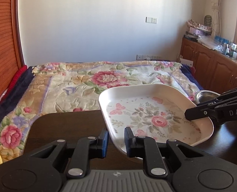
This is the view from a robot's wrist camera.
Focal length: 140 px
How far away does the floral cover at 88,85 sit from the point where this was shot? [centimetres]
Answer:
94.7 centimetres.
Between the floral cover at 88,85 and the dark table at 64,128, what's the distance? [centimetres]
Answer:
69.3 centimetres.
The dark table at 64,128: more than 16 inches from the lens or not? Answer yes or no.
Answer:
No.
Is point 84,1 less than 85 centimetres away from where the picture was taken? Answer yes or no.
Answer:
No.
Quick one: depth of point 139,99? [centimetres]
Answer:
24.1 centimetres.
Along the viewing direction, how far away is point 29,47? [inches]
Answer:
65.4 inches.
